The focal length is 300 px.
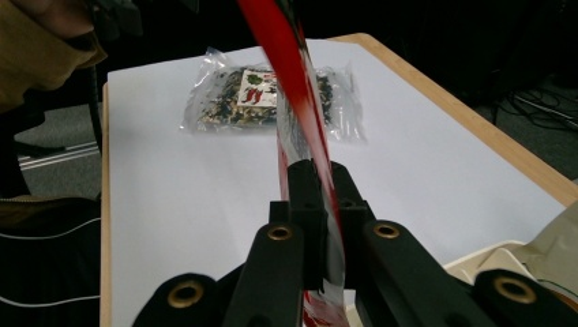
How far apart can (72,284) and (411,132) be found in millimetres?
495

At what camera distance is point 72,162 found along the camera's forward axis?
1349mm

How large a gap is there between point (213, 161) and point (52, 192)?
48.26 inches

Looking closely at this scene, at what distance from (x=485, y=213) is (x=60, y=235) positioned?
0.548 m

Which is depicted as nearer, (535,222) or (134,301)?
(134,301)

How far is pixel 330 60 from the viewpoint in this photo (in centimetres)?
59.1

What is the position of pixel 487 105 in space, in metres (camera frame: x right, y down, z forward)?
(1.086, -0.317, 1.608)

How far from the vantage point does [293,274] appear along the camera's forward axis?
0.058m

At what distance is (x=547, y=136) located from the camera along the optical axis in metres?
1.446

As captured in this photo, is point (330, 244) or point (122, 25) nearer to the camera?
point (330, 244)

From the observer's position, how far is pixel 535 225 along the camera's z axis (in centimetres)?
33.6

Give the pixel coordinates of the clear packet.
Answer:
(265, 98)

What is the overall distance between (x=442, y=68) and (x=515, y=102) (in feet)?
1.594

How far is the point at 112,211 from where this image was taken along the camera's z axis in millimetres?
344

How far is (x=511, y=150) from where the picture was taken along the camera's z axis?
17.24 inches

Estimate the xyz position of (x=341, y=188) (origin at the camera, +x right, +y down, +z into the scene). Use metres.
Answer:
(0.016, 0.008, 0.090)

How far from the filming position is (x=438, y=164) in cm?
40.1

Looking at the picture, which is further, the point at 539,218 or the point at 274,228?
the point at 539,218
